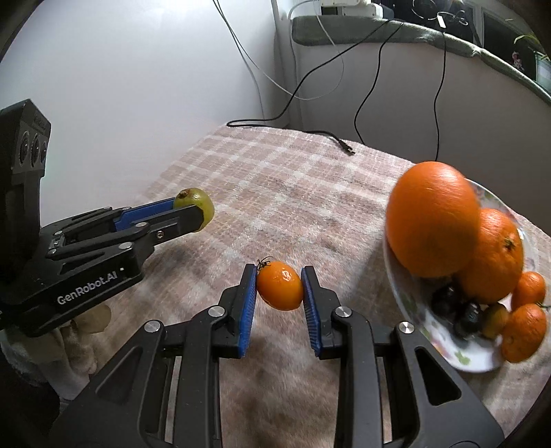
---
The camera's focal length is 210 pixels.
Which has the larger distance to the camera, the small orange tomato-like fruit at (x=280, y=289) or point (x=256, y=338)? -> point (x=256, y=338)
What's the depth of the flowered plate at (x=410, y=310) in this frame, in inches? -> 4 in
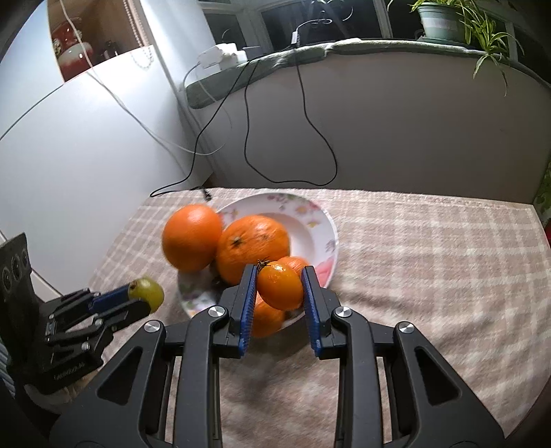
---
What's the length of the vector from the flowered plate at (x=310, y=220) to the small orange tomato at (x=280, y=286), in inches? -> 5 in
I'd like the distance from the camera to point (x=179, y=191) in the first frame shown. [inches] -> 10 in
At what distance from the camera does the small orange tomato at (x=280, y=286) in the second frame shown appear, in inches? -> 4 in
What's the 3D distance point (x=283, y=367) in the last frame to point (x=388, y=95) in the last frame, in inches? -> 20 in
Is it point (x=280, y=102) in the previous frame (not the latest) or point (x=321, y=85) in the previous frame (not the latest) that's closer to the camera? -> point (x=321, y=85) in the previous frame (not the latest)
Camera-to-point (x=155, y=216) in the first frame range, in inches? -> 5 in
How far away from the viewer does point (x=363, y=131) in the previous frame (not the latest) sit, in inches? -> 19 in
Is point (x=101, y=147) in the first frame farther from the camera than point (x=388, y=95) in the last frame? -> no
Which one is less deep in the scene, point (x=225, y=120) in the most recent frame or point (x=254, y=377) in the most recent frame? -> point (x=254, y=377) in the most recent frame
